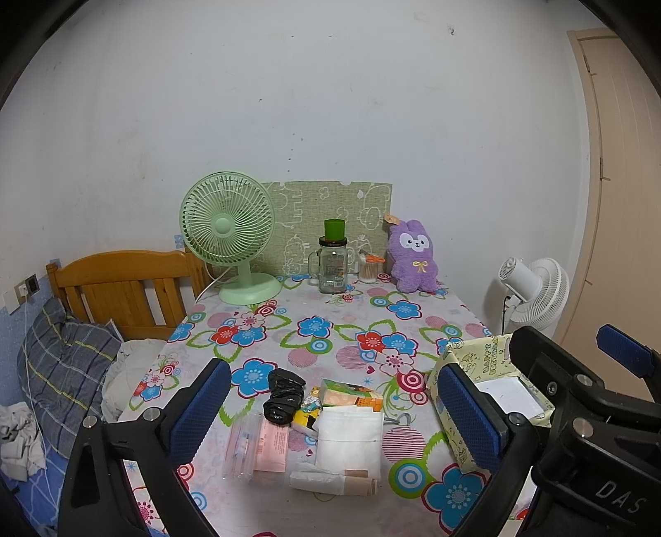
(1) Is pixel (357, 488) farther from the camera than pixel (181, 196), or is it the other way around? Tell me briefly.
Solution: I think pixel (181, 196).
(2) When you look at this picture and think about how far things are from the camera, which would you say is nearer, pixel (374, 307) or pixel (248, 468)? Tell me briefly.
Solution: Pixel (248, 468) is closest.
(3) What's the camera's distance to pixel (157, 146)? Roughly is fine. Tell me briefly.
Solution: Maybe 22 in.
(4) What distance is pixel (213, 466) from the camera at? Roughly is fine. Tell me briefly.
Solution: Its depth is about 9 in.
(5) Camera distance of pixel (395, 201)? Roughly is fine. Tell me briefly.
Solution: Its depth is about 28 in.
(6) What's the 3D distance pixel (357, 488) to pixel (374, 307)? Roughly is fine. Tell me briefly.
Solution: I'd say 17 in.
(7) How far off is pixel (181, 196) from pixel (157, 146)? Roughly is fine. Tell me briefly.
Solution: The distance is about 8 in.
